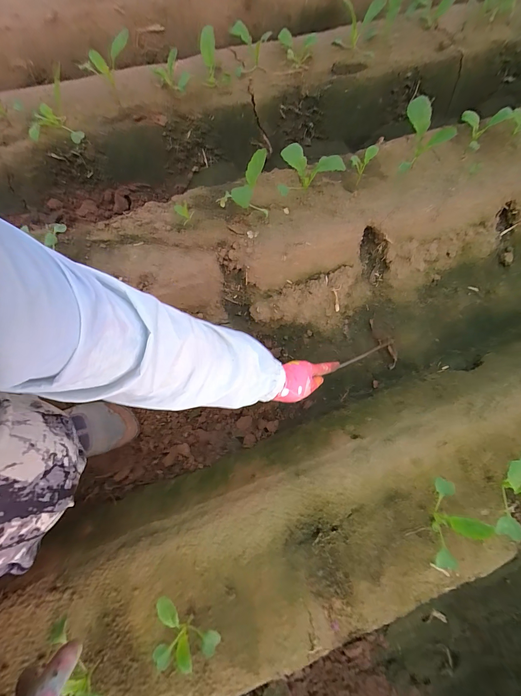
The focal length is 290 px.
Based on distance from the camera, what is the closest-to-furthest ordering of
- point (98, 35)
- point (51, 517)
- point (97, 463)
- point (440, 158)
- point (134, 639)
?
point (51, 517) → point (134, 639) → point (97, 463) → point (440, 158) → point (98, 35)

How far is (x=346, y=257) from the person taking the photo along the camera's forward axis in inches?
23.69

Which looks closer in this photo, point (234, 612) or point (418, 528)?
point (234, 612)

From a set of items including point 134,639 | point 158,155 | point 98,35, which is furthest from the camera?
point 98,35

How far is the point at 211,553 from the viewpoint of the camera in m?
0.419

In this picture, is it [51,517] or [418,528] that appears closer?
[51,517]

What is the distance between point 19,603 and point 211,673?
0.271m

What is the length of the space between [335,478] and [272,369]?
0.199 m

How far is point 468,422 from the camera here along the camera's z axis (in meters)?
0.487

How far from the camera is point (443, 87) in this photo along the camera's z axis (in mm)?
823

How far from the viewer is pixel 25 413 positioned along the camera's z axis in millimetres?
245

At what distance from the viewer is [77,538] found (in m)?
0.460

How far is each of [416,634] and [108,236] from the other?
94.0cm

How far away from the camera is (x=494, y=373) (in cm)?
55.1

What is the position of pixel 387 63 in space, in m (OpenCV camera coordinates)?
(0.369, -0.827, 0.843)

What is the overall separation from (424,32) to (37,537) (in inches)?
52.07

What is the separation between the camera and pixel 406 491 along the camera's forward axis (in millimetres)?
458

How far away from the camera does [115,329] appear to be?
234 millimetres

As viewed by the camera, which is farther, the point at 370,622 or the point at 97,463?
the point at 97,463

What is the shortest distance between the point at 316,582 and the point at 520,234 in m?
0.847

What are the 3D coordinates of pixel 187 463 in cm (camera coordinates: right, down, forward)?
(-13.6, 21.6, 53.9)

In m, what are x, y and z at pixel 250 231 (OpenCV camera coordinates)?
(-0.020, -0.231, 0.577)

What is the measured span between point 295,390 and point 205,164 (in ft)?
2.182
